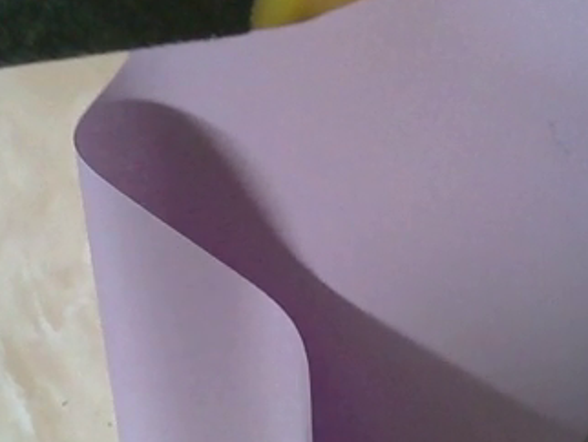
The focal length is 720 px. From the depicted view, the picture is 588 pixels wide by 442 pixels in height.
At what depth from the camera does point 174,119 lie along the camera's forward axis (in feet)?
0.417

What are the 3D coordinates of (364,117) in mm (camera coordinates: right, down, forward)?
(10, -14, 101)

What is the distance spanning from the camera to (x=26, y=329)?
0.162m

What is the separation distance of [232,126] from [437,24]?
0.127 feet

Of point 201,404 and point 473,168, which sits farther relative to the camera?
point 201,404

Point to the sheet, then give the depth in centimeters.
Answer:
(534,210), 8.4 centimeters

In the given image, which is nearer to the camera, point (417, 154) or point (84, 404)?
point (417, 154)

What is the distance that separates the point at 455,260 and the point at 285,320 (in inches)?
1.11

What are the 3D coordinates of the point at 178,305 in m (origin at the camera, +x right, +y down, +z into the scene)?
(-0.019, 0.014, 0.119)

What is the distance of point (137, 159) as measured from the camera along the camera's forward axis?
5.21 inches

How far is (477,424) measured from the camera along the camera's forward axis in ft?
0.287

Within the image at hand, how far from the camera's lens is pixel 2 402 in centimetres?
16.7

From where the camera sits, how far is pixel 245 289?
0.365ft

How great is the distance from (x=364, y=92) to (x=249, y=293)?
1.37 inches

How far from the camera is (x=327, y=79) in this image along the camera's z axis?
10.6 cm

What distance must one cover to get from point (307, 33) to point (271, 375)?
51 mm

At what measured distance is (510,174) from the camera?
0.284 feet

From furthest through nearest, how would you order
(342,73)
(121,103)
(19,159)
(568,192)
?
1. (19,159)
2. (121,103)
3. (342,73)
4. (568,192)
